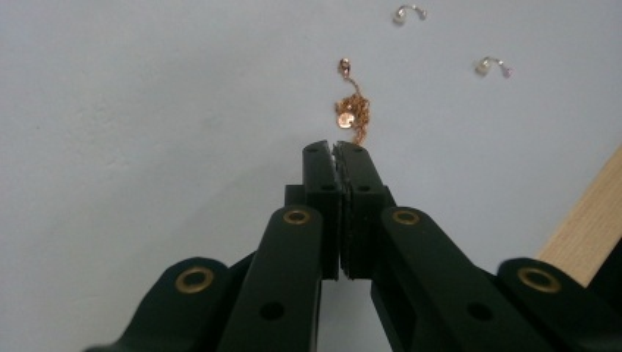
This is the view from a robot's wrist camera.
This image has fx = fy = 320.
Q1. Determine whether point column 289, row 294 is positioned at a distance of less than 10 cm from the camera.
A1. yes

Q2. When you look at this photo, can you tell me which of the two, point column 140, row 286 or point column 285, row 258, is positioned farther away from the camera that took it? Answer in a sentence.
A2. When point column 140, row 286 and point column 285, row 258 are compared by camera distance, the farther is point column 140, row 286.

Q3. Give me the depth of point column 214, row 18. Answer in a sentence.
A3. Point column 214, row 18 lies at roughly 14.4 cm from the camera.

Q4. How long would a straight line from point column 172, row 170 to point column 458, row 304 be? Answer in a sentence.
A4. The distance of point column 172, row 170 from point column 458, row 304 is about 10.7 cm.

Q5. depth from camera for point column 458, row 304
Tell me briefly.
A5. The camera depth at point column 458, row 304 is 5.3 cm.

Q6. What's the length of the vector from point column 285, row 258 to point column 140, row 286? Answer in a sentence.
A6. The distance of point column 285, row 258 from point column 140, row 286 is about 7.4 cm.

